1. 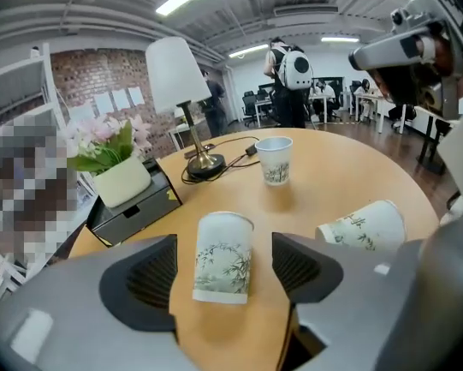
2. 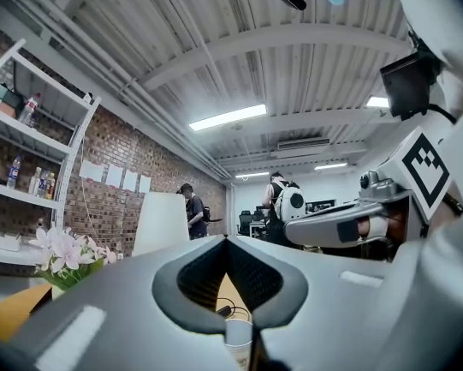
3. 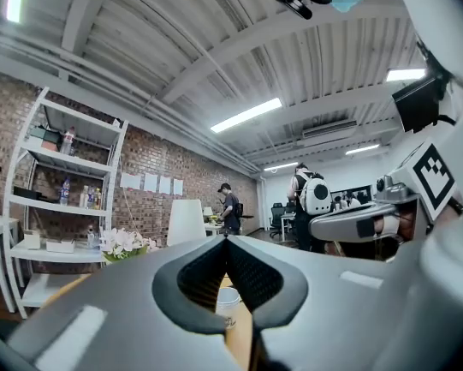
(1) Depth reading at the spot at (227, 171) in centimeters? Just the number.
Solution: 388.1
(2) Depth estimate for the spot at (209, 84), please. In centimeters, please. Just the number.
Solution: 165.2
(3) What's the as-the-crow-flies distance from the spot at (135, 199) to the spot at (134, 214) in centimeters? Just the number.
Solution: 22.3
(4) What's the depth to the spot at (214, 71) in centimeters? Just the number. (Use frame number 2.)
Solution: 140.6
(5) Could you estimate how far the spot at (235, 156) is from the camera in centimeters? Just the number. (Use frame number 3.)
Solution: 375.5
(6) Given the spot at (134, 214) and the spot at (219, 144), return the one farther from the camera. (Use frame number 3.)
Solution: spot at (219, 144)
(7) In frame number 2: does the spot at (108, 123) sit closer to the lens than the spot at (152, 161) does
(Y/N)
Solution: Y
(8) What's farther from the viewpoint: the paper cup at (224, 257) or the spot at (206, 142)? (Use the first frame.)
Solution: spot at (206, 142)
